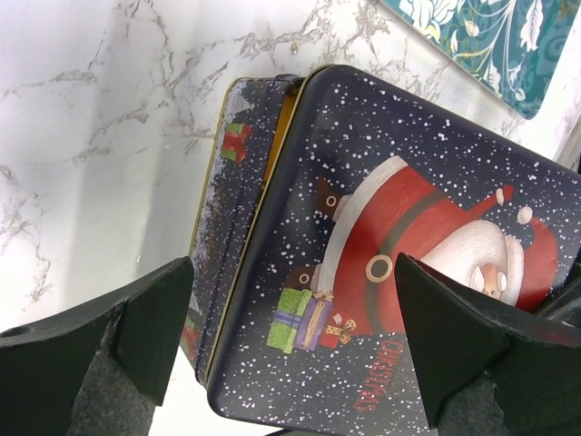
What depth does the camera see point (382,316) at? 6.5 in.
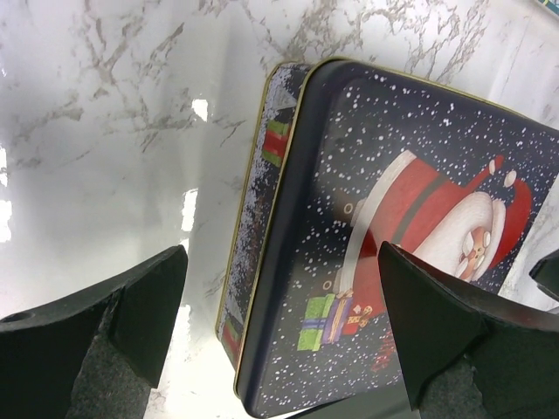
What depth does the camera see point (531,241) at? 15.7 in.
